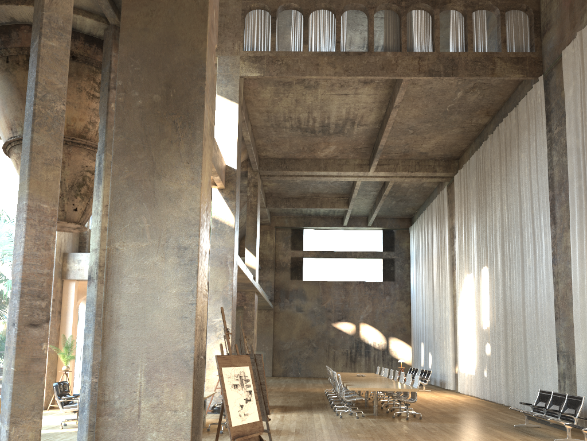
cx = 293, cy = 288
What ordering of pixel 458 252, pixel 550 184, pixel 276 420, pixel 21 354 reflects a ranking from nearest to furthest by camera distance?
pixel 21 354 < pixel 276 420 < pixel 550 184 < pixel 458 252

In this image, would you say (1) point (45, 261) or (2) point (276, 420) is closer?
(1) point (45, 261)

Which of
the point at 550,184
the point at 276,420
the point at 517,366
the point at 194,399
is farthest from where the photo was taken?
the point at 517,366

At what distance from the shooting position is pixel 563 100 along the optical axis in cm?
1212

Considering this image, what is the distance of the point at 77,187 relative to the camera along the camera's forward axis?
8439 millimetres

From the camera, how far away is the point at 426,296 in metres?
24.8

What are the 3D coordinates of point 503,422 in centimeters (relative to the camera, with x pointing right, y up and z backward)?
(493, -313, -1183)

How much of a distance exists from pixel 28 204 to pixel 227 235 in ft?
25.5

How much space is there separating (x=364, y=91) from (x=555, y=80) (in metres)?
5.17

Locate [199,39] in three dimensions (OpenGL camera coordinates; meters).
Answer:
(-1.15, 3.05, -6.17)

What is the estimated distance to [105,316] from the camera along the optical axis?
5793 mm

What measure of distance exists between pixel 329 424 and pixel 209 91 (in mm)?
7433

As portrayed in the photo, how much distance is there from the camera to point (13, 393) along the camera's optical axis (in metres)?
4.97

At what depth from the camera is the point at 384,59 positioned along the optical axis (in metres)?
13.4

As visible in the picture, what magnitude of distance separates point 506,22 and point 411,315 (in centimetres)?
1718

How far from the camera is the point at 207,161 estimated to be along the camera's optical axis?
20.6 feet

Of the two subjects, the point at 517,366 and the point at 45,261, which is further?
the point at 517,366

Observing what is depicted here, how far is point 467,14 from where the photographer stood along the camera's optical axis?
13454mm

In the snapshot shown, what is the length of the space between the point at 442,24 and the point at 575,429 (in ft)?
49.1

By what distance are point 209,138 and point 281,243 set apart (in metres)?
23.6

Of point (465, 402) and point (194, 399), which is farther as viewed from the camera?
point (465, 402)

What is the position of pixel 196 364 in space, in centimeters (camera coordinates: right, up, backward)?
(-112, -87, -583)

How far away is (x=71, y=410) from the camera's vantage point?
9726 millimetres
